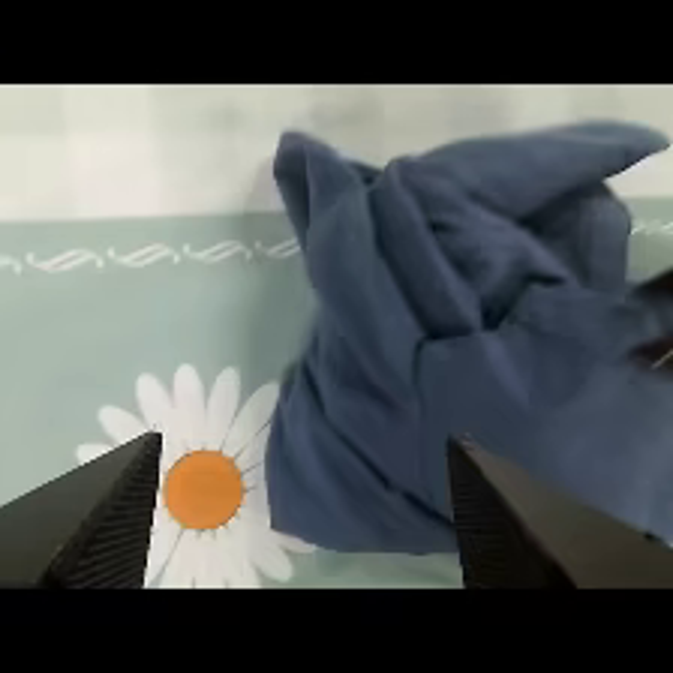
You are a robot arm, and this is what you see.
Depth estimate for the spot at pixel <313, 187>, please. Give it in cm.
33.4 cm.

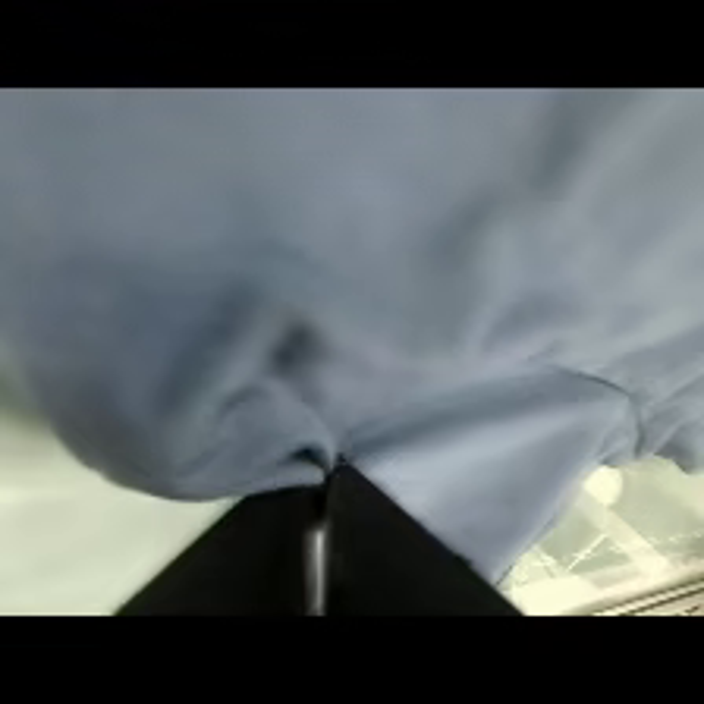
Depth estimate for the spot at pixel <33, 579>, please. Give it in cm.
17.2 cm.

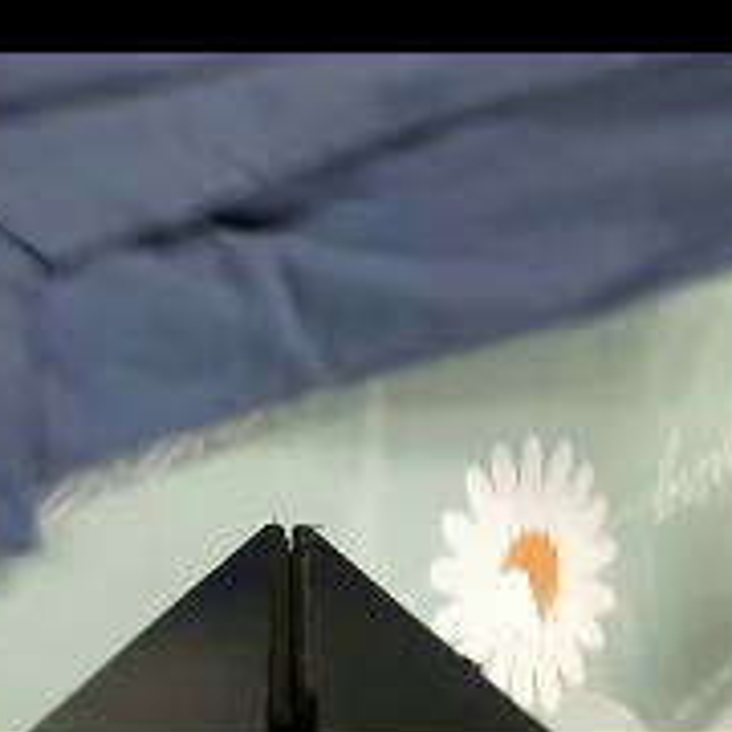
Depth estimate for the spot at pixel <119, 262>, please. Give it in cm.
30.5 cm.

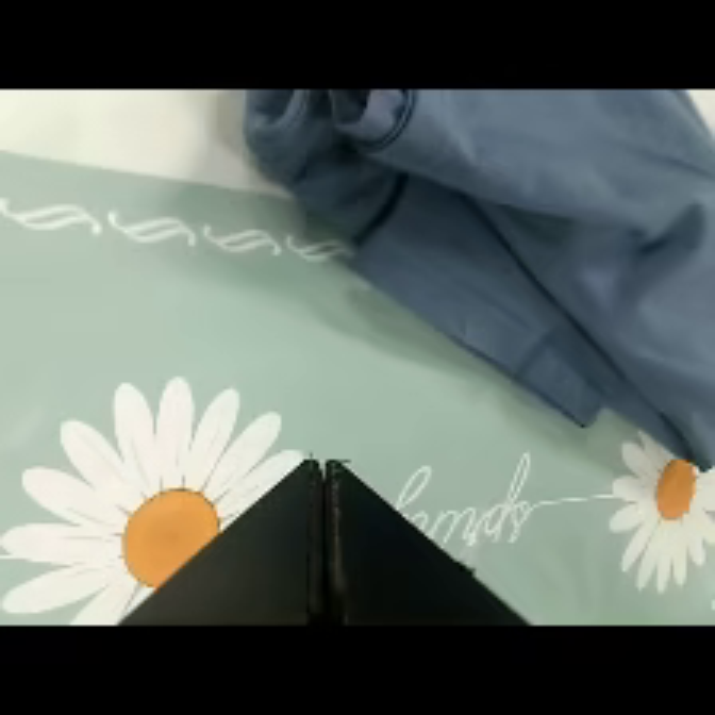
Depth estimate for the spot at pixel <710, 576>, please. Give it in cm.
48.1 cm.

